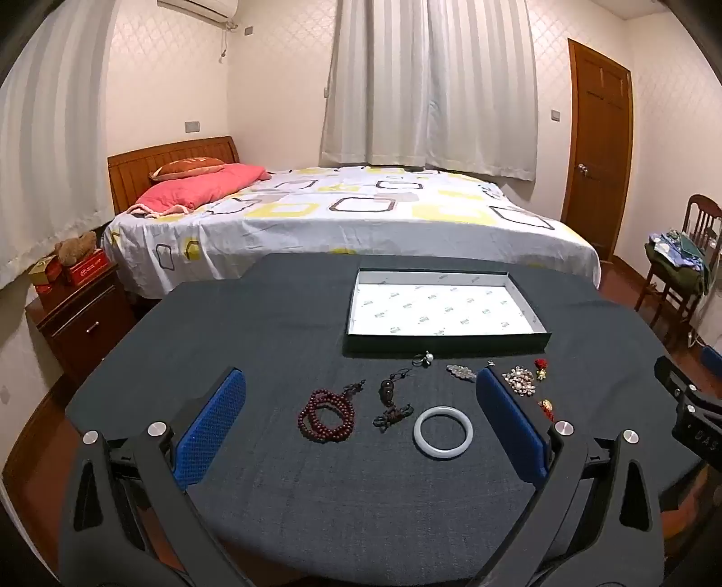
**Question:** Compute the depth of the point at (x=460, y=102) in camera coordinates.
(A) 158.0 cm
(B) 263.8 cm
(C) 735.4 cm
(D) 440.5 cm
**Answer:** A

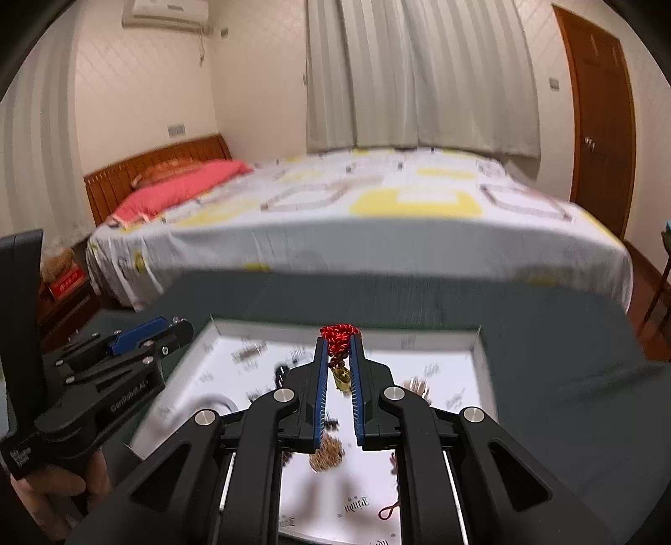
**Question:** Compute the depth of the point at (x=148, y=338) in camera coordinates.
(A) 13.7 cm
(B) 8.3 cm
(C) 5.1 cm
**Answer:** A

